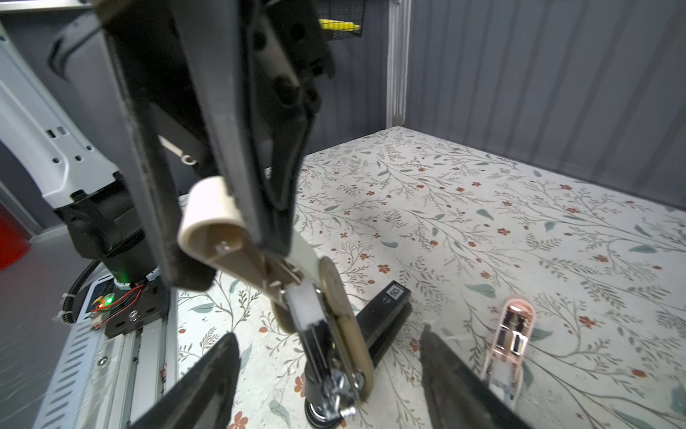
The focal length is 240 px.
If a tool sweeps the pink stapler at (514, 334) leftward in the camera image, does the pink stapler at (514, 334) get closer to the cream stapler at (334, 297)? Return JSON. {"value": "yes"}
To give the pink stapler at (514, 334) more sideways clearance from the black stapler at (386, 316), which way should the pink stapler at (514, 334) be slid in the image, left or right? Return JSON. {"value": "right"}
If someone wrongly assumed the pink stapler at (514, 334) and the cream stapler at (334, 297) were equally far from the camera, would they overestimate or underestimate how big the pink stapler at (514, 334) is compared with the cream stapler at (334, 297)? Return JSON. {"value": "underestimate"}
